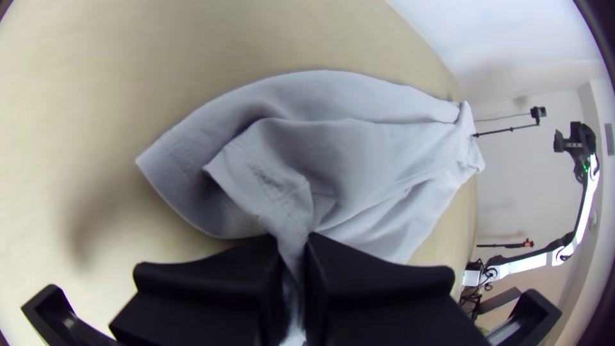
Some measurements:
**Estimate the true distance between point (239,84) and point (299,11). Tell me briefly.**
They're about 0.095 meters apart.

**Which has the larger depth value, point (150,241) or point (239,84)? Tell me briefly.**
I think point (239,84).

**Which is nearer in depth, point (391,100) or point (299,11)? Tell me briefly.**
Pretty sure it's point (299,11).

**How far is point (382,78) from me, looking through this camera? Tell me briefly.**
0.207 meters from the camera.

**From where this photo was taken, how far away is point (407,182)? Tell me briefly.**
Depth: 0.187 meters.

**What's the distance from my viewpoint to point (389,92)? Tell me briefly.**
0.191 meters from the camera.

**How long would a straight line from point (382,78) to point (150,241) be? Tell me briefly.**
I get 0.241 meters.

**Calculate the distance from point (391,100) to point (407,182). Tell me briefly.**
Around 0.081 meters.

